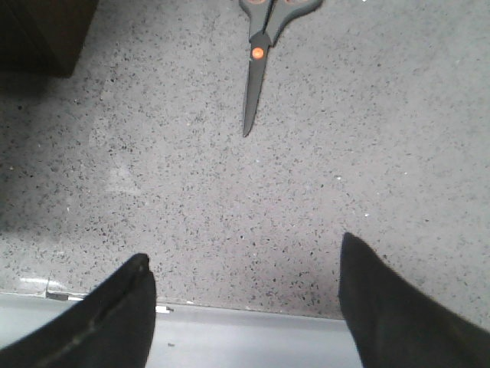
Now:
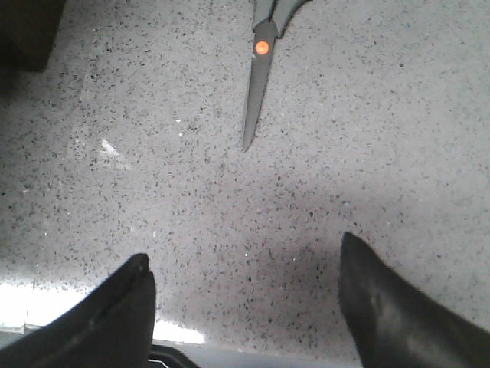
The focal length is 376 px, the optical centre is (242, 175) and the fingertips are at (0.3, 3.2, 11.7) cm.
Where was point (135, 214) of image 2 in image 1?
[149, 190]
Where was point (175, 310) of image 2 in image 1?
[186, 272]
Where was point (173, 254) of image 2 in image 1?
[183, 224]
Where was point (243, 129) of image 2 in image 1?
[243, 119]
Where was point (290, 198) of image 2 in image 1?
[288, 174]
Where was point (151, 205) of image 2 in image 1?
[164, 182]
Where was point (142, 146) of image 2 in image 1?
[154, 134]
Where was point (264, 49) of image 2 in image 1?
[260, 53]
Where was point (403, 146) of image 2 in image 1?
[385, 129]
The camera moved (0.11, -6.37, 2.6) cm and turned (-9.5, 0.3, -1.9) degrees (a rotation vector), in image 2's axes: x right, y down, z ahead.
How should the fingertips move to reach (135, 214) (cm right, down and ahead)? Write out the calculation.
In image 1: (149, 190)
Lens distortion: small
With the camera's turn undone = (149, 190) rotated by (9.5, -0.3, 1.9) degrees = (147, 124)
Shift in y = 124 − 214 = -90 px
Pixels from centre = 124 − 175 = -51 px
Depth = (focal length × move down − pixels from centre × move ahead) / shift = (376 × (-6.37) − (-51) × 2.6) / (-90) = (-2395.12 − (-132.6)) / (-90) = -2262.52 / (-90) = 25.1 cm
Right of the camera = (x − centre x) × depth / focal length = (135 − 242) × 25.1 / 376 = -7.1 cm
Down from the camera = (y − centre y) × depth / focal length = (214 − 175) × 25.1 / 376 = 2.6 cm
Offset = (right, down, depth) − fingertips = (-7.1, 2.6, 25.1) − (0.3, 3.2, 11.7) = (-7.4, -0.6, 13.4) cm
Would the fingertips close on that exact spot? no
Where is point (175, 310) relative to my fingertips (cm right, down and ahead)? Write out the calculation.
In image 1: (186, 272)
Lens distortion: small
With the camera's turn undone = (186, 272) rotated by (9.5, -0.3, 1.9) degrees = (183, 206)
Shift in y = 206 − 310 = -104 px
Pixels from centre = 206 − 175 = 31 px
Depth = (focal length × move down − pixels from centre × move ahead) / shift = (376 × (-6.37) − 31 × 2.6) / (-104) = (-2395.12 − 80.6) / (-104) = -2475.72 / (-104) = 23.8 cm
Right of the camera = (x − centre x) × depth / focal length = (175 − 242) × 23.8 / 376 = -4.2 cm
Down from the camera = (y − centre y) × depth / focal length = (310 − 175) × 23.8 / 376 = 8.5 cm
Offset = (right, down, depth) − fingertips = (-4.2, 8.5, 23.8) − (0.3, 3.2, 11.7) = (-4.5, 5.3, 12.1) cm
Would the fingertips close on that exact spot? no
